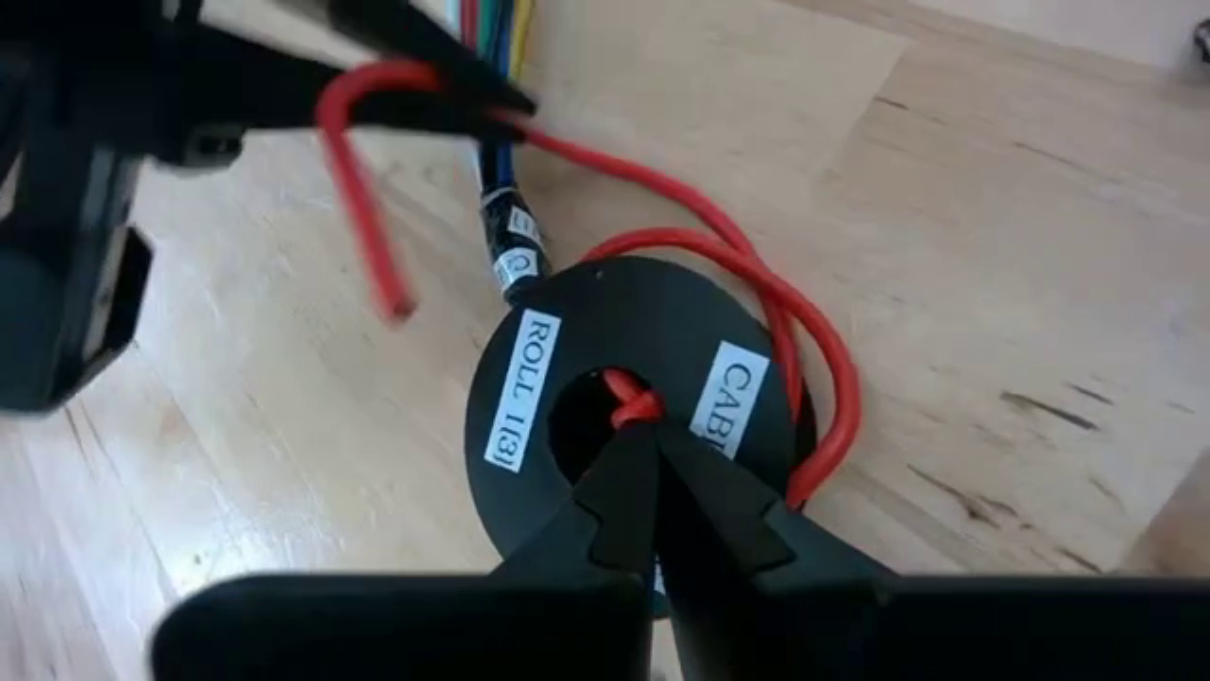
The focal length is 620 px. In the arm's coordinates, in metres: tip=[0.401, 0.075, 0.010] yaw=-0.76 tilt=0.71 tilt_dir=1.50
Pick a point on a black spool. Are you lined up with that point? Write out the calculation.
Black spool: pixel (632, 407)
Where the gripper would land if lowered vertically: (696, 441)
Error right in the picture ≈ -0.004 m
Error up in the picture ≈ 0.006 m
Picture right, in the arm's axes = (cos(yaw), sin(yaw)) = (cos(-0.76), sin(-0.76)) = (0.725, -0.689)
Picture up, in the arm's axes = (-sin(yaw), cos(yaw)) = (0.689, 0.725)
Move = error right × picture right + error up × picture up = -0.004 × (0.725, -0.689) + 0.006 × (0.689, 0.725) = (0.001, 0.007) m
Target = tip + move = (0.401, 0.075) + (0.001, 0.007) = (0.402, 0.082) m
Length of the move = √(0.001² + 0.007²) = 0.007 m
Lined up (within 0.02 m)? 0.007 < 0.02, so yes
